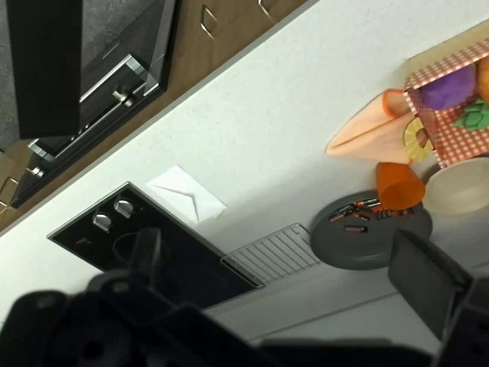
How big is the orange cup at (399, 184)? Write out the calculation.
True size: about 8.7 cm
Edges: (399, 163), (401, 210)
Apparent size = sqrt((401 - 399)^2 + (210 - 163)^2) = 47 px
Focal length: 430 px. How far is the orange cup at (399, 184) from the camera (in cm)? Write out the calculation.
Depth = focal length * true size / apparent size = 430 * 8.7 / 47 = 79.6 cm
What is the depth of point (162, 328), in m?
0.092
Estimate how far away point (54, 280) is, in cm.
120.2
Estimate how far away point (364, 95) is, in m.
0.728
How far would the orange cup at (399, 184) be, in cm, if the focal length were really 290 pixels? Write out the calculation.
Depth = focal length * true size / apparent size = 290 * 8.7 / 47 = 53.7 cm
